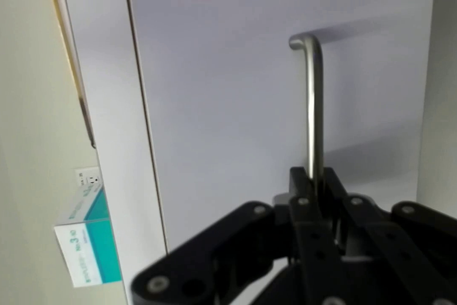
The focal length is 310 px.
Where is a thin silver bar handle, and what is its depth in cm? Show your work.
Location: (314, 106)
Opposite edges: (303, 33), (323, 172)
Size in the image = √((323 - 303)² + (172 - 33)²) = 140 px
Actual size ≈ 7.3 cm
Depth = focal length · actual size / size in the image = 310 · 7.3 / 140 = 16.2 cm
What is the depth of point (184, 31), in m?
0.165
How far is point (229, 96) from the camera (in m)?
0.178
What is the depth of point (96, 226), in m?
0.271
